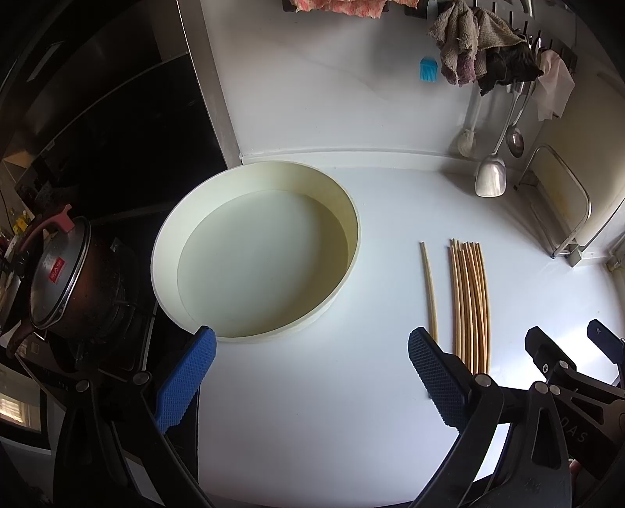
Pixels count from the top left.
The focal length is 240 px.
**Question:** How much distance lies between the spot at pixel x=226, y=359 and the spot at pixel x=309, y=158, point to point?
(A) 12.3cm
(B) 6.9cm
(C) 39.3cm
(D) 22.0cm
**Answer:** (C)

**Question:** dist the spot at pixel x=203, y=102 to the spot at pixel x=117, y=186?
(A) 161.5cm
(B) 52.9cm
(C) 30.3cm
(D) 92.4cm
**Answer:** (C)

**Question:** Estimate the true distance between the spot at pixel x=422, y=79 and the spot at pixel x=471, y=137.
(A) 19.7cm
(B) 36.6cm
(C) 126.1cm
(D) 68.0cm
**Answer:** (A)

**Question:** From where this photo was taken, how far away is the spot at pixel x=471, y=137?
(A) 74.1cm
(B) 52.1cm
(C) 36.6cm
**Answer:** (C)

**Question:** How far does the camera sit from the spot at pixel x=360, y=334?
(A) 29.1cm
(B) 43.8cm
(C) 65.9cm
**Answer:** (A)

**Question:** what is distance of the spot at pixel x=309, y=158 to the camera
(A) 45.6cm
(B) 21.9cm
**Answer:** (A)

